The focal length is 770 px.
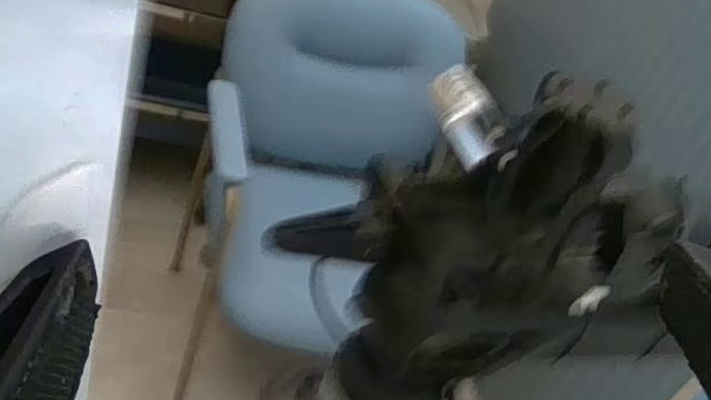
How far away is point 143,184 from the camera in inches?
85.34

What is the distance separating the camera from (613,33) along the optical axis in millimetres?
1674

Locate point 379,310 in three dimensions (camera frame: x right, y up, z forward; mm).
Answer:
(17, -74, 507)

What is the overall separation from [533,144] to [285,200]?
1.14 m

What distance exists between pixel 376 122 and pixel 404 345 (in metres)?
1.19

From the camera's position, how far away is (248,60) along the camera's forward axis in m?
1.54

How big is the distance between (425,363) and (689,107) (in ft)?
3.45

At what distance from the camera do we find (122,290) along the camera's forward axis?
181.6 centimetres

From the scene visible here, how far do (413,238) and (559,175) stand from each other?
9.3cm

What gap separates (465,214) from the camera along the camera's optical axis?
0.47m

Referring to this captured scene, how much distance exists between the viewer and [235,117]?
1.38 meters

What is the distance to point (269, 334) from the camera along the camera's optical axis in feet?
4.30

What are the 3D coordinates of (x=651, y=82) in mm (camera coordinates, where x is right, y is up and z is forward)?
(566, 219, 1524)

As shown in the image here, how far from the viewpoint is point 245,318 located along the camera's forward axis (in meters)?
1.31

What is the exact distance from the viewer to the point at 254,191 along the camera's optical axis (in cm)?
154.5

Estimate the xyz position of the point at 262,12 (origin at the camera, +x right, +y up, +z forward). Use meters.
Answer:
(-0.180, 0.360, 1.529)
